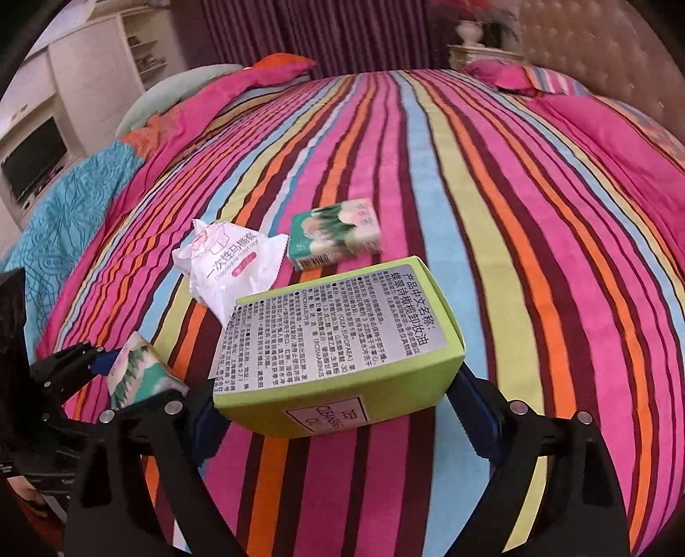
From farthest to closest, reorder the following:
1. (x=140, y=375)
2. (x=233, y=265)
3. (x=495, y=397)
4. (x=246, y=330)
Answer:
(x=233, y=265) > (x=140, y=375) > (x=246, y=330) > (x=495, y=397)

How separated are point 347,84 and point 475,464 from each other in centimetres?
106.9

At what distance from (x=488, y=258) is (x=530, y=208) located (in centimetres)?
9.6

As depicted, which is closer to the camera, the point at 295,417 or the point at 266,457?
the point at 295,417

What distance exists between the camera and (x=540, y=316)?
0.143 m

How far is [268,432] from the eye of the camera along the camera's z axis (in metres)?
0.100

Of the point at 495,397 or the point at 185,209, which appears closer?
the point at 495,397

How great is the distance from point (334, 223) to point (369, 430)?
148 millimetres

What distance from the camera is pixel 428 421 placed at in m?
0.123

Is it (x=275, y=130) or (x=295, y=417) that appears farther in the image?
(x=275, y=130)

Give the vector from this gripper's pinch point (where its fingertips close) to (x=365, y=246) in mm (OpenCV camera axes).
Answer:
(13, -63, 63)

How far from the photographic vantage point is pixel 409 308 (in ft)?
0.294

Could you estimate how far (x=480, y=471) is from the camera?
98 millimetres

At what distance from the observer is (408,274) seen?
0.335 ft

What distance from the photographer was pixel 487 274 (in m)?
0.172

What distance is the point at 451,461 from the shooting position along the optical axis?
4.19 inches

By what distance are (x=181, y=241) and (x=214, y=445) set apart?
290 mm

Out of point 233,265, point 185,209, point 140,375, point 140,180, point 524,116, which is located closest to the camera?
point 140,375

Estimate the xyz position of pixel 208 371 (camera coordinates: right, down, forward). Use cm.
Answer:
(-10.2, 6.6, 16.7)

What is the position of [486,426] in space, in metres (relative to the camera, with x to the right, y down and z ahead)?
(0.044, 0.046, 0.066)

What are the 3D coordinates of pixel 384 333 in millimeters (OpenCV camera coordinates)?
(12, 16, 84)

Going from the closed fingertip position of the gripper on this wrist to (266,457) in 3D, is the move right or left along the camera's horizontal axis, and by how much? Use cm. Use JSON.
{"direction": "left", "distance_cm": 4.8}

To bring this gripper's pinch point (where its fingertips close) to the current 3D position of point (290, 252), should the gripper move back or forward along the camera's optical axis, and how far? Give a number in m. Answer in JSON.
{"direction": "forward", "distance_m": 0.065}

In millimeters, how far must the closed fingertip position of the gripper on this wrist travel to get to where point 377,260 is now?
91

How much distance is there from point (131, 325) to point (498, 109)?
0.746 metres

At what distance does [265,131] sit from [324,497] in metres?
0.616

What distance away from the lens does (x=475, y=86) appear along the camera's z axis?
0.589 m
